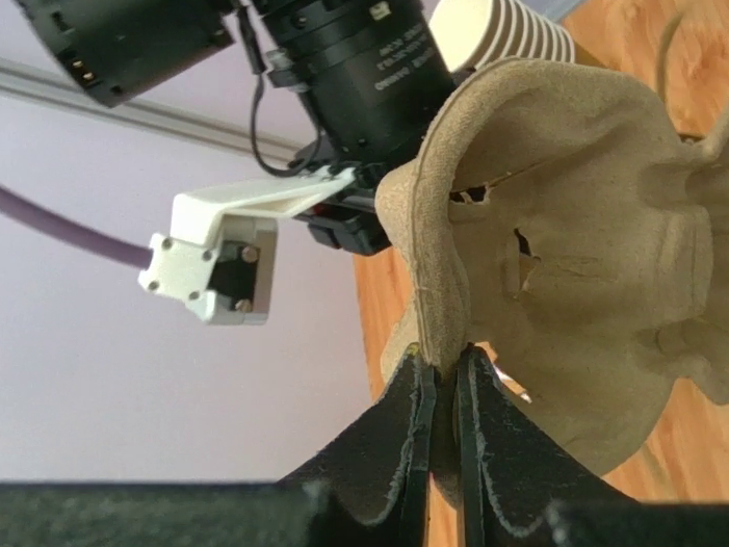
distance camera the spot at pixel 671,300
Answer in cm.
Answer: about 17.5 centimeters
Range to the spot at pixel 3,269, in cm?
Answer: about 77.7 centimeters
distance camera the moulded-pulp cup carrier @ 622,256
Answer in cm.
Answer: about 17.5 centimeters
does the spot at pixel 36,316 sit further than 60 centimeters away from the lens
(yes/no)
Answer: yes
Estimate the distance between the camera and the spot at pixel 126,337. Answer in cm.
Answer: about 81.7 centimeters
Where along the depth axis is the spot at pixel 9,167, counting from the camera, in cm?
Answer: about 82.3 centimeters
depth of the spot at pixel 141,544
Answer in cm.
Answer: about 3.3 centimeters
